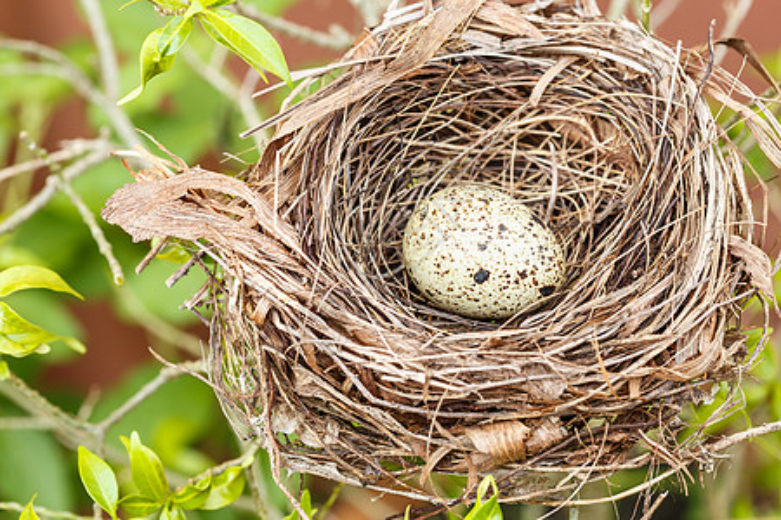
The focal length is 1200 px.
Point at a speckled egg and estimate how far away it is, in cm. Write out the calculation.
Pixel: (481, 253)
Edges: (405, 229), (563, 278)
Size in pixels = sqrt((563 - 405)^2 + (278 - 229)^2) = 165 px
Real size: about 3.4 cm
Depth = focal length * real size / size in pixels = 1200 * 3.4 / 165 = 24.7 cm
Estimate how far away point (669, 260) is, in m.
0.229
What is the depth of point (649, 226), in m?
0.238
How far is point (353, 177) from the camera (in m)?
0.252
